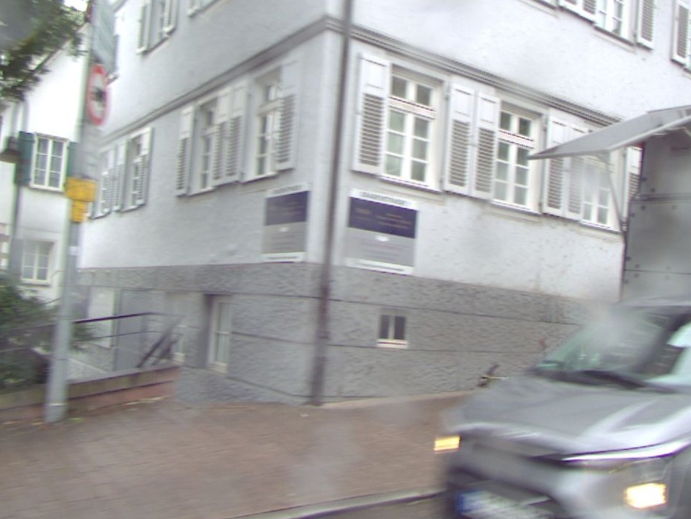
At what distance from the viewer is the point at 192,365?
1046 centimetres

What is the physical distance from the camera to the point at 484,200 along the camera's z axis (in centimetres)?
991

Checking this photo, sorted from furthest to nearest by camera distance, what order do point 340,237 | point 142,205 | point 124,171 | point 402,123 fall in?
point 124,171 → point 142,205 → point 402,123 → point 340,237

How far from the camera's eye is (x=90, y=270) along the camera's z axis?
1517 centimetres

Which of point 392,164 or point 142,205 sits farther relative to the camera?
point 142,205

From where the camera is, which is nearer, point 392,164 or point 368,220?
point 368,220

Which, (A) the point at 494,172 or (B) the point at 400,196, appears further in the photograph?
(A) the point at 494,172

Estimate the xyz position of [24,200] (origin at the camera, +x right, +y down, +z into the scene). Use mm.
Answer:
(-10262, -1814, 22843)

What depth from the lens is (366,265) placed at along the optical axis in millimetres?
8681

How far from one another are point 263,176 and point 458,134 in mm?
2612

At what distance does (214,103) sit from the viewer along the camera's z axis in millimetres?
10578

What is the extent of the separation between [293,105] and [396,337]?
120 inches

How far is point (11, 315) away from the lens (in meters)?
7.26

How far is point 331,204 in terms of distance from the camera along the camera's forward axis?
27.6ft

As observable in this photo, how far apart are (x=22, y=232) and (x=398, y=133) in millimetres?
17554

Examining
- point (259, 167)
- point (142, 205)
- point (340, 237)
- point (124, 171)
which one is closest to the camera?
point (340, 237)

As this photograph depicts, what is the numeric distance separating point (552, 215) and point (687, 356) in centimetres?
551

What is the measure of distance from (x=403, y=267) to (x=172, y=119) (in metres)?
5.34

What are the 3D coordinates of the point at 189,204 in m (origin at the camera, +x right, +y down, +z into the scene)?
(-2.46, -0.82, 11.25)

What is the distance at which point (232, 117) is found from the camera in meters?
10.00

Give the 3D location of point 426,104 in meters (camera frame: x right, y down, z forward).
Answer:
(1.05, -1.95, 9.48)

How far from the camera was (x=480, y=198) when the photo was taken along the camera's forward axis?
9890 mm

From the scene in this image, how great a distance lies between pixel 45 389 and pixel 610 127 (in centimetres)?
903
